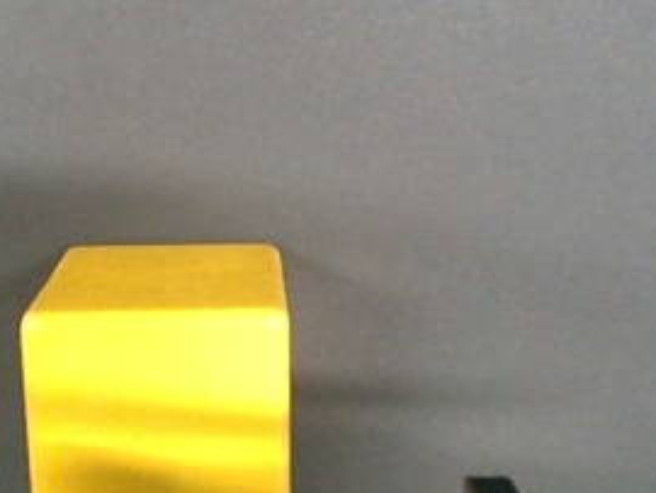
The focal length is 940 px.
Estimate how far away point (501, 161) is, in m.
0.220
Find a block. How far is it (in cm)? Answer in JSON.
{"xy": [161, 397], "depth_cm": 17.4}
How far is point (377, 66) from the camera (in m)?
0.216
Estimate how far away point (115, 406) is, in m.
0.174
